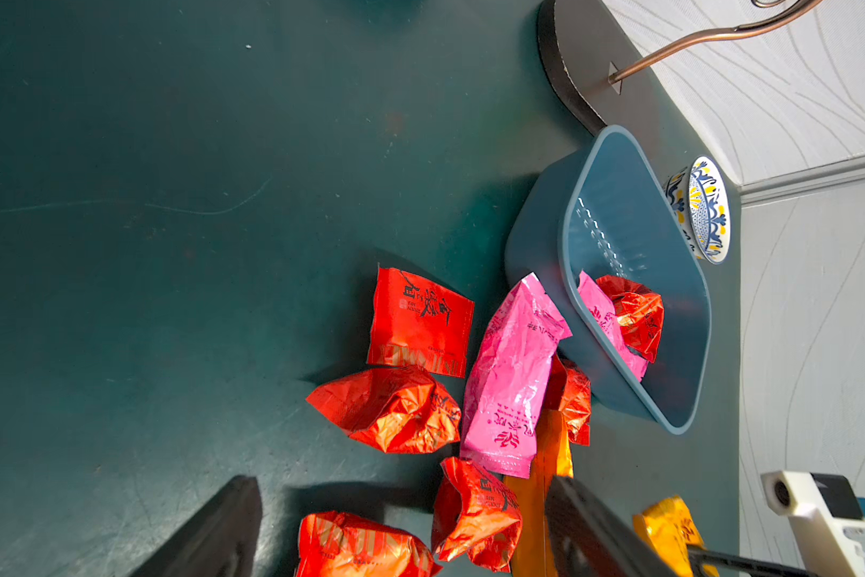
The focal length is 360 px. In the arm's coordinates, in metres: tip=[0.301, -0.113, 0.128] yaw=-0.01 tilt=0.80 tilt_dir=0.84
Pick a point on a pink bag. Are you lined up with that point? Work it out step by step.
Pink bag: at (505, 389)
Where the gripper would land if lowered vertically: (282, 419)
Gap right in the image ≈ 0.131 m
Gap up in the image ≈ 0.009 m
Image right, in the arm's axes = (cos(yaw), sin(yaw)) = (cos(-0.01), sin(-0.01)) = (1.000, -0.010)
Image up, in the arm's axes = (-sin(yaw), cos(yaw)) = (0.010, 1.000)
Move = gap right × image right + gap up × image up = 0.131 × (1.000, -0.010) + 0.009 × (0.010, 1.000) = (0.131, 0.008) m
New position = tip + move = (0.301, -0.113) + (0.131, 0.008) = (0.432, -0.105) m
Length of the move = √(0.131² + 0.008²) = 0.131 m
Lined up (within 0.02 m)? 0.131 ≥ 0.02, so no
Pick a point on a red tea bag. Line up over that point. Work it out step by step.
Red tea bag: at (390, 406)
Where the gripper would land if lowered vertically: (282, 419)
Gap right in the image ≈ 0.039 m
Gap up in the image ≈ 0.009 m
Image right, in the arm's axes = (cos(yaw), sin(yaw)) = (cos(-0.01), sin(-0.01)) = (1.000, -0.010)
Image up, in the arm's axes = (-sin(yaw), cos(yaw)) = (0.010, 1.000)
Move = gap right × image right + gap up × image up = 0.039 × (1.000, -0.010) + 0.009 × (0.010, 1.000) = (0.039, 0.009) m
New position = tip + move = (0.301, -0.113) + (0.039, 0.009) = (0.340, -0.104) m
Length of the move = √(0.039² + 0.009²) = 0.040 m
Lined up already (within 0.02 m)? 0.040 ≥ 0.02, so no
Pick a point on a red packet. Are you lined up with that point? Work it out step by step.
Red packet: at (423, 315)
Where the gripper would land if lowered vertically: (282, 419)
Gap right in the image ≈ 0.078 m
Gap up in the image ≈ 0.054 m
Image right, in the arm's axes = (cos(yaw), sin(yaw)) = (cos(-0.01), sin(-0.01)) = (1.000, -0.010)
Image up, in the arm's axes = (-sin(yaw), cos(yaw)) = (0.010, 1.000)
Move = gap right × image right + gap up × image up = 0.078 × (1.000, -0.010) + 0.054 × (0.010, 1.000) = (0.079, 0.053) m
New position = tip + move = (0.301, -0.113) + (0.079, 0.053) = (0.380, -0.060) m
Length of the move = √(0.079² + 0.053²) = 0.095 m
Lined up (within 0.02 m)? 0.095 ≥ 0.02, so no
